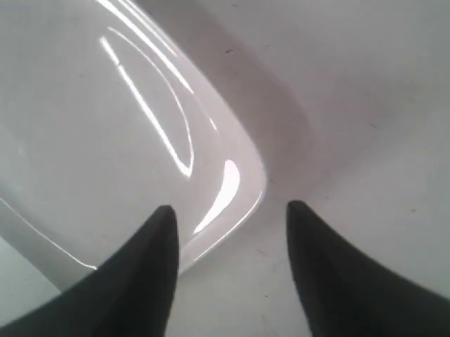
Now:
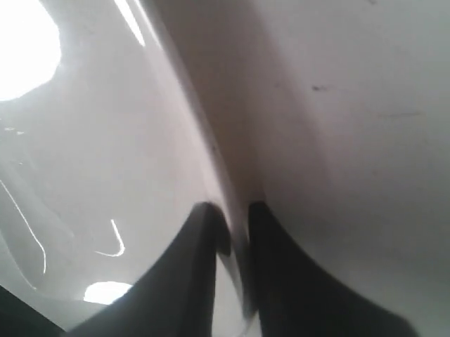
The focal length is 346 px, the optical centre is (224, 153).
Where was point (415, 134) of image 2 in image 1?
[275, 71]
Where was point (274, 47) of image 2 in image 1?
[199, 55]
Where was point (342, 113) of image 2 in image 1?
[241, 74]
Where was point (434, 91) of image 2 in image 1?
[273, 49]
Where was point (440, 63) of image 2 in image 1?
[270, 36]
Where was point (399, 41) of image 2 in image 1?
[251, 33]
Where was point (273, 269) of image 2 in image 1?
on the gripper
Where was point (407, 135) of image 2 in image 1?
[272, 73]
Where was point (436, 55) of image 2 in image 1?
[267, 33]
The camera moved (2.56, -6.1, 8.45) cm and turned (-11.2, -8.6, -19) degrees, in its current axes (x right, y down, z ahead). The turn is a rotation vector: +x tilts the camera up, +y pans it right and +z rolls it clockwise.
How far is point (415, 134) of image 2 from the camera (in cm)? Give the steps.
Match in image 1: (275, 71)
Lens distortion: small
Without the rotation = (275, 71) rotated by (11.2, 8.6, 19) degrees = (373, 24)
Shift in y = 24 - 134 = -110 px
Pixels from centre = 24 - 153 = -129 px
Depth = (focal length × move down - pixels from centre × move ahead) / shift = (346 × (-6.1) - (-129) × 8.45) / (-110) = (-2110.6 - (-1090.05)) / (-110) = -1020.55 / (-110) = 9.3 cm
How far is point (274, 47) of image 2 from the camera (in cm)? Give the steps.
Match in image 1: (199, 55)
Lens distortion: small
Without the rotation = (199, 55) rotated by (11.2, 8.6, 19) degrees = (298, -18)
Shift in y = -18 - 47 = -65 px
Pixels from centre = -18 - 153 = -171 px
Depth = (focal length × move down - pixels from centre × move ahead) / shift = (346 × (-6.1) - (-171) × 8.45) / (-65) = (-2110.6 - (-1444.95)) / (-65) = -665.65 / (-65) = 10.2 cm
